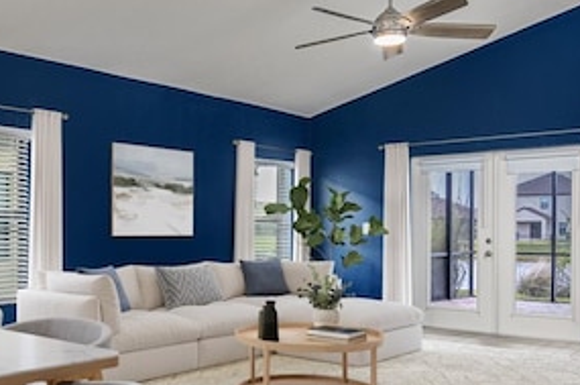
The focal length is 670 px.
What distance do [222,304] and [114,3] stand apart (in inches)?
110

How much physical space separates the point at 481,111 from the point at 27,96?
4912mm

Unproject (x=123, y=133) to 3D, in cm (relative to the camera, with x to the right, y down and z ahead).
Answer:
(-164, -58, 637)

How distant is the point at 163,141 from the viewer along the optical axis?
22.4ft

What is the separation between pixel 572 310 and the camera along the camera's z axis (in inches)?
290

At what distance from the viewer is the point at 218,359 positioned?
5461mm

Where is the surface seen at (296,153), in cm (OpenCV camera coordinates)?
(4, -49, 874)

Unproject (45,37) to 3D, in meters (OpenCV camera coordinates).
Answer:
(-2.01, -1.27, 5.30)

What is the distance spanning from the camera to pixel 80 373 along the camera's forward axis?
171cm

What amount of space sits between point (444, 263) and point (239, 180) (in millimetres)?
2649

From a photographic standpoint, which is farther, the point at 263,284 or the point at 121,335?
the point at 263,284

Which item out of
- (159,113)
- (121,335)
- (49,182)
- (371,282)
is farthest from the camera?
(371,282)

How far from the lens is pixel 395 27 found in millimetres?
4633

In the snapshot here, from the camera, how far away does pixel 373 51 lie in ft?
23.9

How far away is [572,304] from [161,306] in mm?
4289

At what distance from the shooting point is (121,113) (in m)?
6.36

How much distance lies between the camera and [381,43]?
4754mm

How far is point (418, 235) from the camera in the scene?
27.5 ft

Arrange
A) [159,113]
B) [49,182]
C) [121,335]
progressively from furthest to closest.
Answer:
1. [159,113]
2. [49,182]
3. [121,335]

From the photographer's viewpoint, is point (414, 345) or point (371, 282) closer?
point (414, 345)

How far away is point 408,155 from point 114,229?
3745 millimetres

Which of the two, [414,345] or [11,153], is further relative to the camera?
[414,345]

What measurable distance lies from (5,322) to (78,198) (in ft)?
4.30
